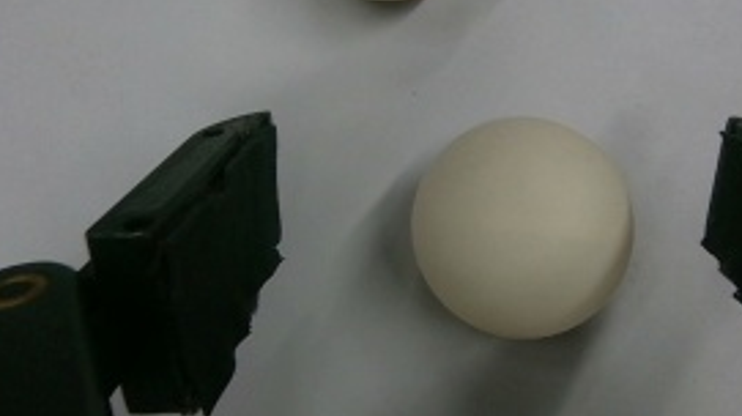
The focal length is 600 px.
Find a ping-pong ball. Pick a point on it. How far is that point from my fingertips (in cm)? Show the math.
Where the fingertips would meet: pixel (491, 171), depth ≈ 11.4 cm
Ping-pong ball: pixel (524, 220), depth ≈ 9.4 cm
Ahead = object depth − fingertip depth = 9.4 − 11.4 = -2.0 cm
Right of the fingertips ≈ 0.4 cm
Down from the fingertips ≈ 0.6 cm
Distance = √(ahead² + right² + down²) = √((-2.0)² + 0.4² + 0.6²) = 2.1 cm
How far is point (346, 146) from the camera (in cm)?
13.8
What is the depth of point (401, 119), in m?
0.141
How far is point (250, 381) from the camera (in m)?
0.118
